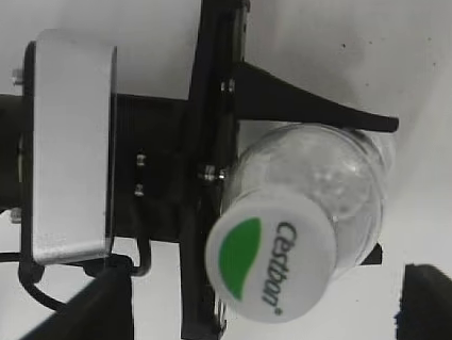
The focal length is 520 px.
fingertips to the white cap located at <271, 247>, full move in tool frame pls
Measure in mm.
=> Right 1 mm; up 12 mm; forward 6 mm.
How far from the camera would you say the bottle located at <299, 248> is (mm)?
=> 121 mm.
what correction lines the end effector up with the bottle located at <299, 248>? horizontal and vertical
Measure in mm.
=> Right 8 mm; up 12 mm.
